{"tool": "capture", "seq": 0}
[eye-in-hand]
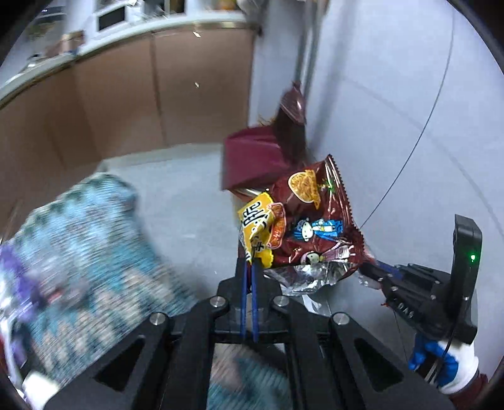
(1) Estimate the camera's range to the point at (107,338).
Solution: 12.6 cm
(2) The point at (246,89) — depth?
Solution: 81.9 cm
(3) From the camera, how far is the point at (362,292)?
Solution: 41.9 cm
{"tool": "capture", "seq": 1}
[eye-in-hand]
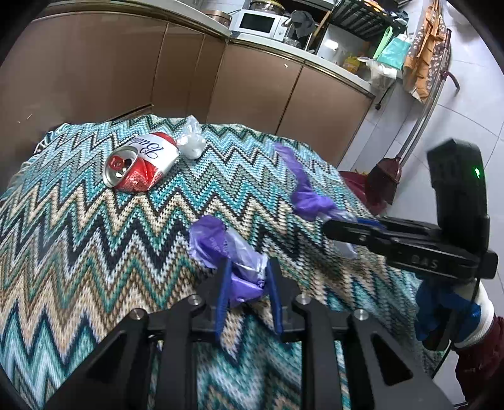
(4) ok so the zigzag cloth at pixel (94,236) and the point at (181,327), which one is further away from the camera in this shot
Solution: the zigzag cloth at pixel (94,236)
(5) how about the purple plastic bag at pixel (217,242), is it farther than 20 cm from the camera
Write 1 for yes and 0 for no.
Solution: 0
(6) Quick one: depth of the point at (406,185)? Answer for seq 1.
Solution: 64.5 cm
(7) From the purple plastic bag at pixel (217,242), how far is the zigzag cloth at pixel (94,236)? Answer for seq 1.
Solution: 11.9 cm
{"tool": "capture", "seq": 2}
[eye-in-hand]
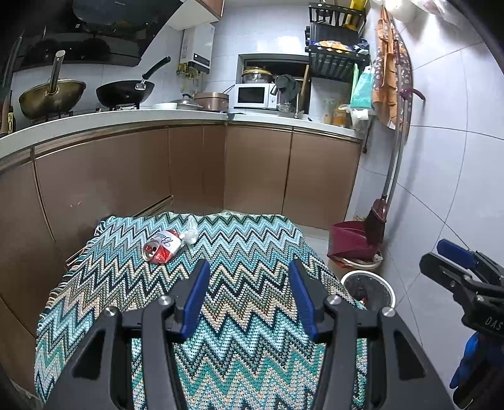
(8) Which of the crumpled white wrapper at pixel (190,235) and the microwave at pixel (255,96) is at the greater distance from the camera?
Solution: the microwave
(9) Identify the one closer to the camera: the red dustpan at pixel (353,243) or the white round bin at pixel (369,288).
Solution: the white round bin
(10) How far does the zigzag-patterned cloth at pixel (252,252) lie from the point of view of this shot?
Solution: 44.9 cm
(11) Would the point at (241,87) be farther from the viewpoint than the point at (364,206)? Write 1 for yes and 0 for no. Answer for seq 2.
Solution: 1
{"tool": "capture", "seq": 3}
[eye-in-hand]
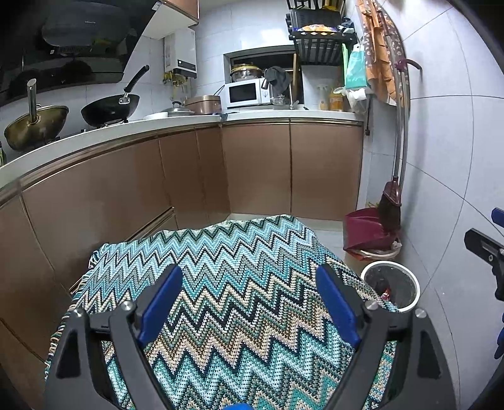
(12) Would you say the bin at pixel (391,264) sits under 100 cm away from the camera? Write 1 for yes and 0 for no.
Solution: 1
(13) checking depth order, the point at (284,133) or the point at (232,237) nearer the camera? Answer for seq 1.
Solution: the point at (232,237)
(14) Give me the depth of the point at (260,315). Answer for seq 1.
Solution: 13.4 cm
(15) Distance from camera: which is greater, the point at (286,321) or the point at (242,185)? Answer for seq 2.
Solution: the point at (242,185)
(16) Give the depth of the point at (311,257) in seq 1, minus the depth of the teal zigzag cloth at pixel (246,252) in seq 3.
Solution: -23.2 cm
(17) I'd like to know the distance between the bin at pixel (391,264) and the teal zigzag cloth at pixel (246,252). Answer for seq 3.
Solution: 58.7 cm
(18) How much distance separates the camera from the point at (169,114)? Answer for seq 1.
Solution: 68.3 cm
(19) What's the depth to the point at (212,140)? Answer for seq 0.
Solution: 102.2 cm
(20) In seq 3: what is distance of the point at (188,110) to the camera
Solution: 134.6 cm
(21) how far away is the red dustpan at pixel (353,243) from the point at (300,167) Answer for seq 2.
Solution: 61.8 cm
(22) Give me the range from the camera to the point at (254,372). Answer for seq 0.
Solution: 13.4 cm
